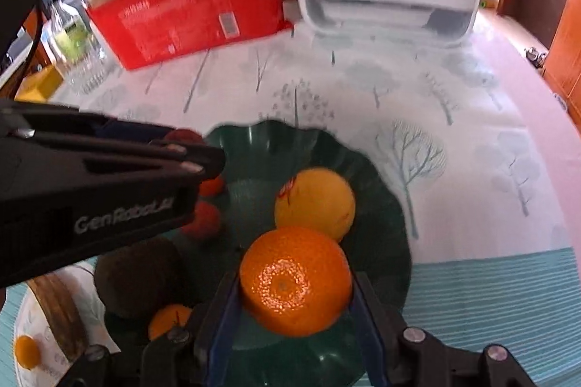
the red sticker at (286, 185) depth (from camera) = 19.3 centimetres
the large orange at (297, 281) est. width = 4.2 centimetres
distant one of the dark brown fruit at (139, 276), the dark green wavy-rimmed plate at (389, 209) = the dark green wavy-rimmed plate
